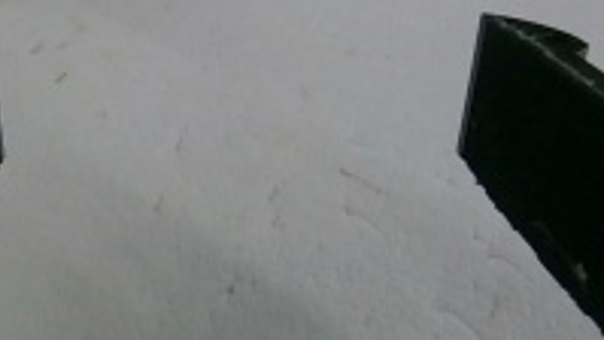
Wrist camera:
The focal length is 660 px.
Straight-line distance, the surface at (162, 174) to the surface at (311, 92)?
0.05 meters.
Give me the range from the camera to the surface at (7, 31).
0.19 meters.
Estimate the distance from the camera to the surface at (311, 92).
0.19 meters.
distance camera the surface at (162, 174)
0.17 meters.
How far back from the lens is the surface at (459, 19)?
0.21 meters.
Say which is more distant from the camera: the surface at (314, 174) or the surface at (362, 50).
The surface at (362, 50).
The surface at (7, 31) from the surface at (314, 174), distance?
0.10 meters.
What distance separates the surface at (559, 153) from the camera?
0.09 meters.
